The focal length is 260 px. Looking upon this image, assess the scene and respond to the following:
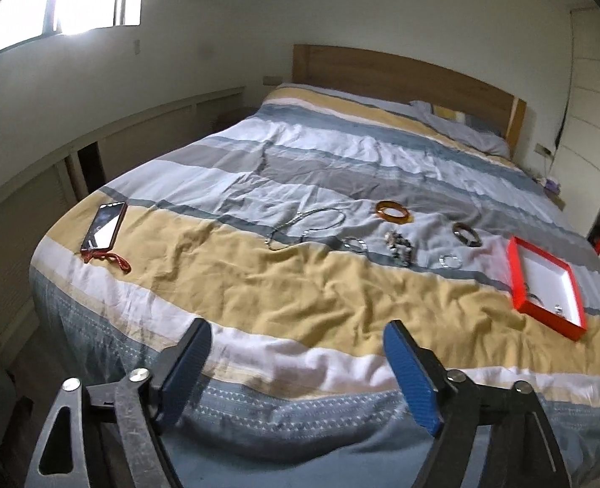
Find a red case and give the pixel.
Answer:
[548, 287]

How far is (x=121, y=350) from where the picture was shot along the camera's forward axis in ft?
0.822

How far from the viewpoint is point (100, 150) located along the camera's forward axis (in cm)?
90.9

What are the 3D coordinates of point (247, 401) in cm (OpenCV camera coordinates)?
(-5.3, 15.9, 22.5)

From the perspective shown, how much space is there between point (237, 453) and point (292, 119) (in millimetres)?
1252

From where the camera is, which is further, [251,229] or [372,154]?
[372,154]

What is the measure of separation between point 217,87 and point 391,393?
203.0 centimetres

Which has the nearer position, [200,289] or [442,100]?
[200,289]

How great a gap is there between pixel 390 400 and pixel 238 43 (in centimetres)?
229.1

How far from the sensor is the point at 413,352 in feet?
0.272

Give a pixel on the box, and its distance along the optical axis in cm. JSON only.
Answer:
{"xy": [515, 277], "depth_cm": 36.7}

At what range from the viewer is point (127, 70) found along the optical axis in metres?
0.849

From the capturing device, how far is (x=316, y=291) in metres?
0.340

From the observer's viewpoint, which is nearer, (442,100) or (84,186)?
(84,186)

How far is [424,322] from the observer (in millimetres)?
298

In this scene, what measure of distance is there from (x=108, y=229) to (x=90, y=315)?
0.663 ft

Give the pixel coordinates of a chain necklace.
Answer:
(305, 226)

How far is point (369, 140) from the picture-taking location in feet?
3.161

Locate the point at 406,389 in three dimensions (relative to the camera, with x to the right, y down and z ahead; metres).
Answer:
(0.039, 0.053, 0.079)

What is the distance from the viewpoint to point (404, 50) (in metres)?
1.383
